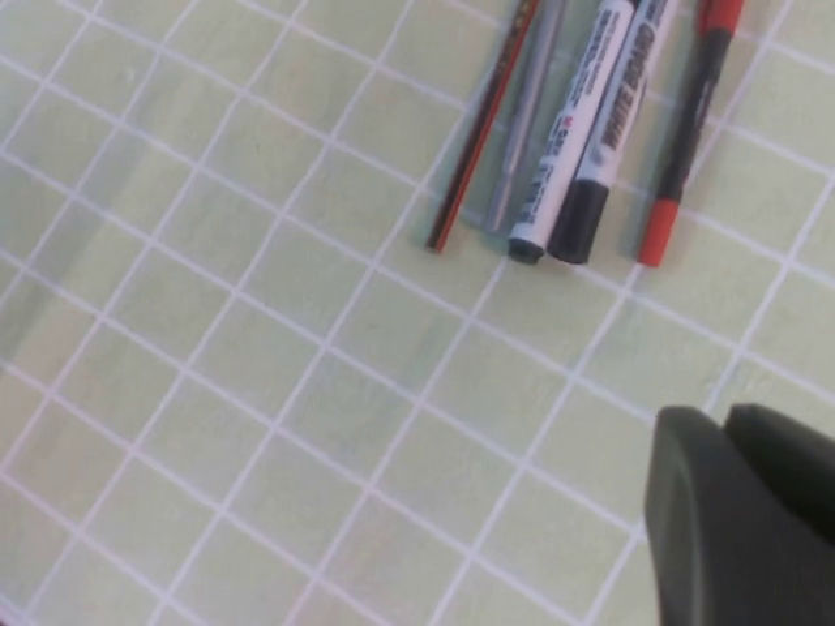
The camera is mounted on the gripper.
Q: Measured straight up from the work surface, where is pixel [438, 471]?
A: Around 0 mm
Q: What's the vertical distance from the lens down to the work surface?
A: Around 322 mm
